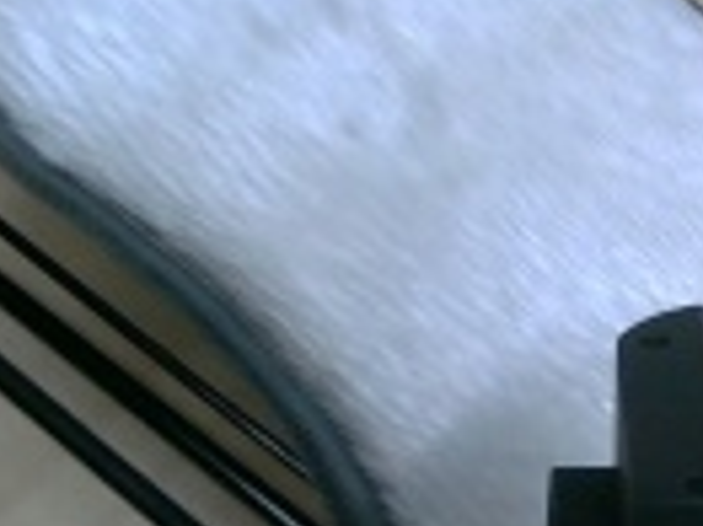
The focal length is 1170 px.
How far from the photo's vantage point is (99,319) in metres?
0.193

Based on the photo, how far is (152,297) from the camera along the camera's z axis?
195 mm

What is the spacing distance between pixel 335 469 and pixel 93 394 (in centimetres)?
5.8

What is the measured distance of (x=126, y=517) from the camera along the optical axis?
0.174 metres

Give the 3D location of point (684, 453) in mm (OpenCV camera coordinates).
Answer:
(24, 14, 81)

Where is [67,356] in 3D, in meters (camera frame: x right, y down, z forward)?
(-0.041, 0.014, 0.188)

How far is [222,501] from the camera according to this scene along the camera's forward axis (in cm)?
17.4

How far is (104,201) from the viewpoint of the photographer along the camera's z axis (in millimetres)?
169

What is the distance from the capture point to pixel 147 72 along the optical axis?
0.581 feet

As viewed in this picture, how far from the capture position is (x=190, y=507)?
0.572 feet

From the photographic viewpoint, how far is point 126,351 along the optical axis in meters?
0.190
